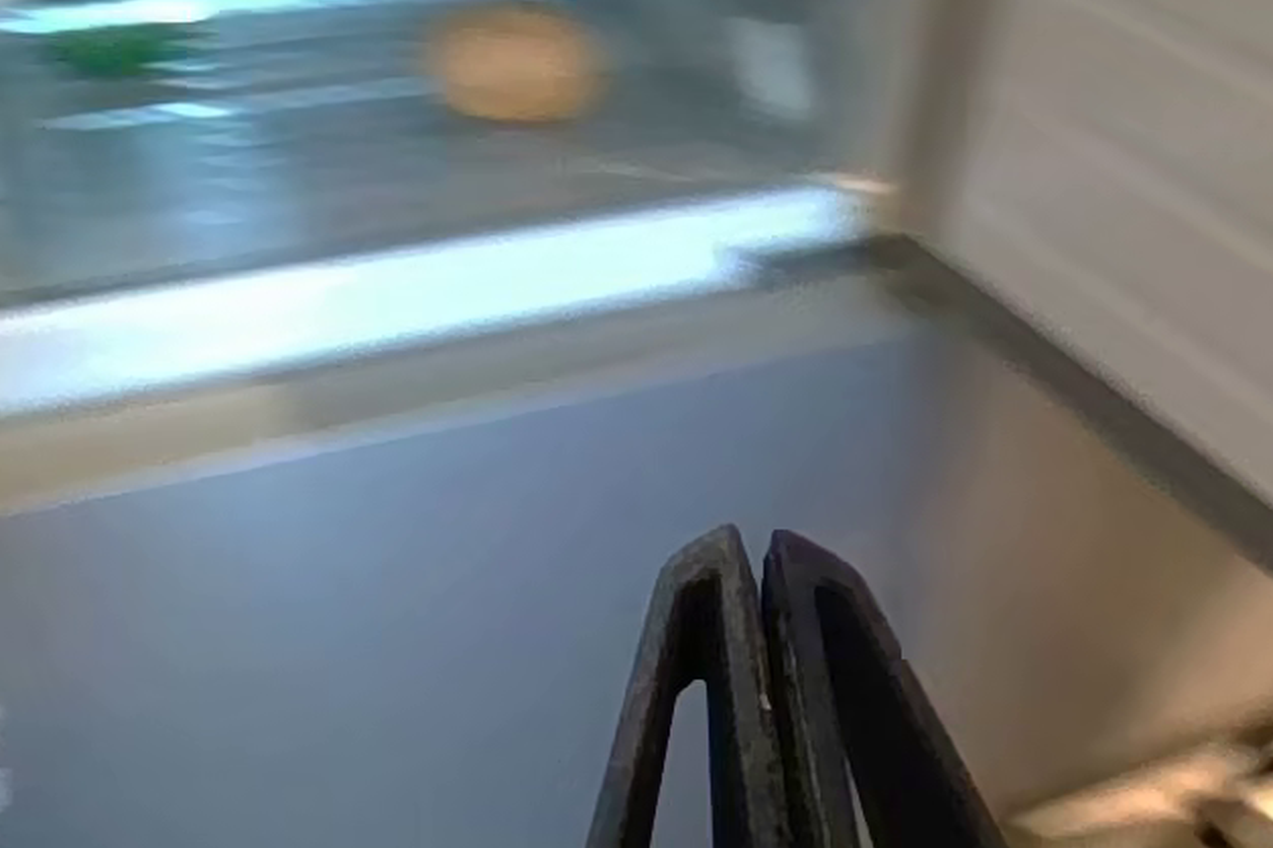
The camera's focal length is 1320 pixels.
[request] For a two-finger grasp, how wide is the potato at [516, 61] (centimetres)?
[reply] 5.4 cm wide.
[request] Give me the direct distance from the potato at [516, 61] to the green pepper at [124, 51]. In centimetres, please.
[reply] approx 17.6 cm
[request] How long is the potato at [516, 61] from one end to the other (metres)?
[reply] 0.087 m or so.
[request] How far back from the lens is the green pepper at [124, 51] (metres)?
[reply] Somewhere near 0.548 m.
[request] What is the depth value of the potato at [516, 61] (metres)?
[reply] Depth: 0.626 m.
